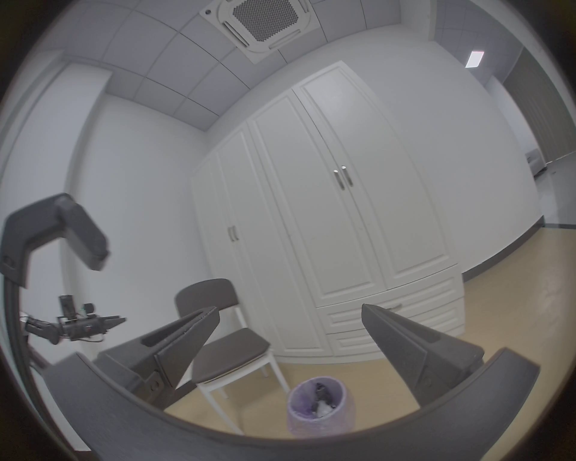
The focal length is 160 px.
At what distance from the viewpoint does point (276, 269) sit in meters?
0.930

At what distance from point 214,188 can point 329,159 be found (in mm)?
878

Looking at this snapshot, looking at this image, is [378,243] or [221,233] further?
[221,233]

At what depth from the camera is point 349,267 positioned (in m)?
0.745

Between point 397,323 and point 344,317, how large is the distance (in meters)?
0.853

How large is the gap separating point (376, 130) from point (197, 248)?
5.502 feet

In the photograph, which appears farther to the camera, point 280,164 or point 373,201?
point 280,164

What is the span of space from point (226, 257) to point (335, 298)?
2.664 ft

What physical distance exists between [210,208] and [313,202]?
83.7 cm

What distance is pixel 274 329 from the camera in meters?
0.971

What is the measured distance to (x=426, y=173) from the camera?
548mm

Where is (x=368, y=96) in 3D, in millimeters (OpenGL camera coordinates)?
(437, 725, -613)

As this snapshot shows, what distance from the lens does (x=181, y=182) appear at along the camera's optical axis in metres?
1.476

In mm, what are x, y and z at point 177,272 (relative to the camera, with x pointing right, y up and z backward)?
(-948, -351, -1141)

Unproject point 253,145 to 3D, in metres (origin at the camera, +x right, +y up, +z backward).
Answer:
(-0.229, 0.572, -0.952)

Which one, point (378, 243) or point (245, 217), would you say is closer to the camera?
point (378, 243)

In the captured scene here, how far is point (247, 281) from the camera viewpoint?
103.8cm

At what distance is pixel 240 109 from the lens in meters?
1.689

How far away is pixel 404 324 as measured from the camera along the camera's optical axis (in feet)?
0.193

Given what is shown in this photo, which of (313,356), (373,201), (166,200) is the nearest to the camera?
(373,201)

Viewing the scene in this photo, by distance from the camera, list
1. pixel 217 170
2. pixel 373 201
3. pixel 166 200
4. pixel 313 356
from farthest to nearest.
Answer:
pixel 166 200, pixel 217 170, pixel 313 356, pixel 373 201

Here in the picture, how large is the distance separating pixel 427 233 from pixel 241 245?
3.518 feet

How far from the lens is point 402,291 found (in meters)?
0.621
